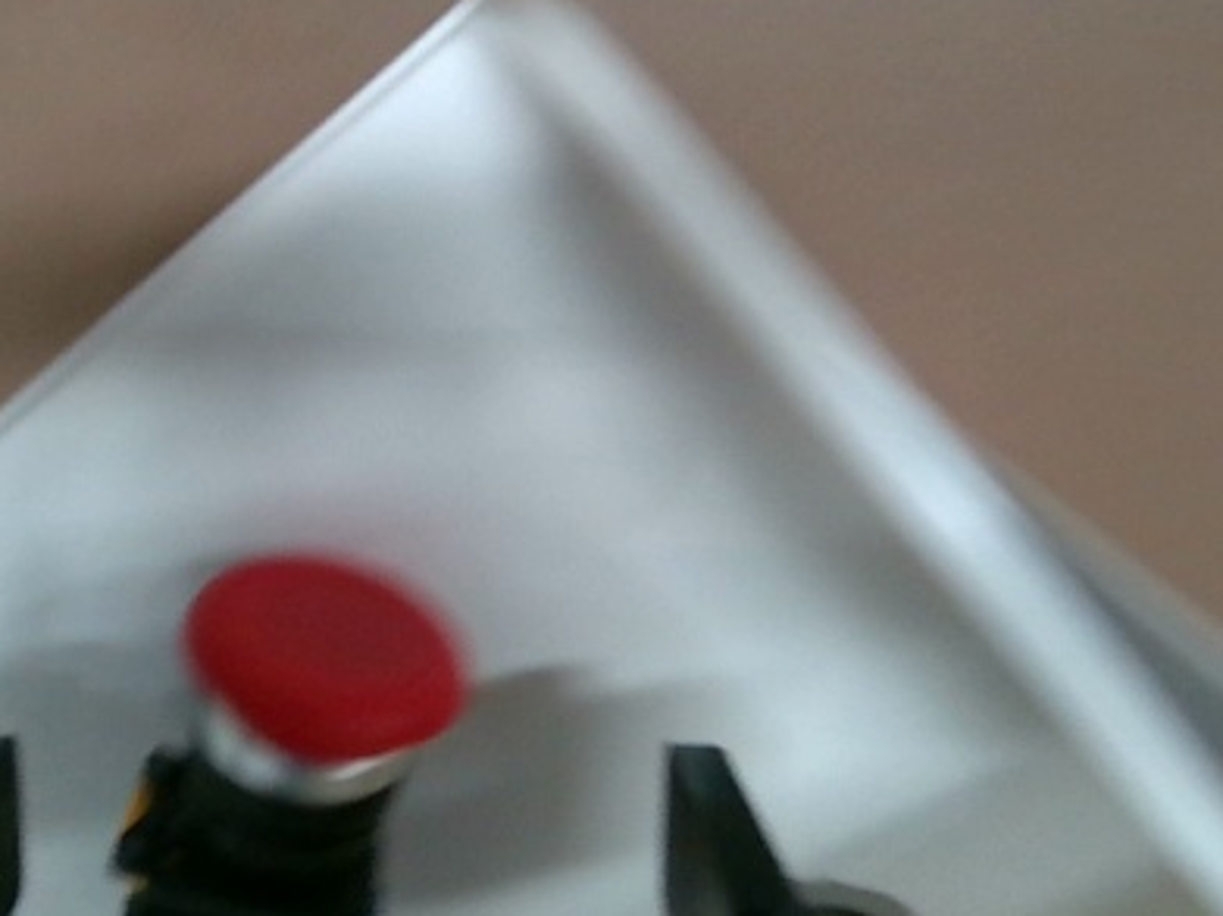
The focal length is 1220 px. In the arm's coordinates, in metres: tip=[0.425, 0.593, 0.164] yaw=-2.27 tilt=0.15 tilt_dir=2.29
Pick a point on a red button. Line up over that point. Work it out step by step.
Red button: pixel (326, 670)
Spot straight below the gripper: (388, 501)
Error right in the image ~ -0.008 m
Error up in the image ~ -0.005 m
Image right, in the arm's axes = (cos(yaw), sin(yaw)) = (cos(-2.27), sin(-2.27)) = (-0.644, -0.765)
Image up, in the arm's axes = (-sin(yaw), cos(yaw)) = (0.765, -0.644)
Move = error right * image right + error up * image up = -0.008 * (-0.644, -0.765) + (-0.005) * (0.765, -0.644) = (0.001, 0.009) m
Goal = tip + move = (0.425, 0.593) + (0.001, 0.009) = (0.426, 0.602) m
Distance to move = sqrt(0.001**2 + 0.009**2) = 0.009 m
Lined up already (within 0.02 m)? 0.009 < 0.02, so yes
